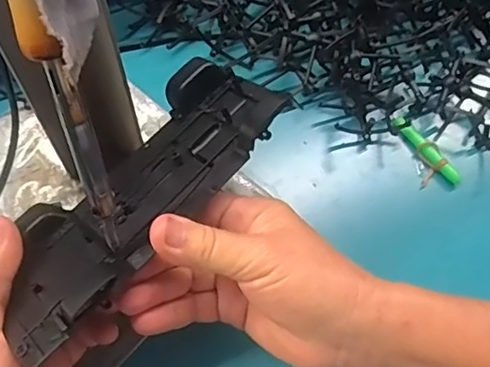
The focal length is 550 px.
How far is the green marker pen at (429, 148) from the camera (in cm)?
38.8
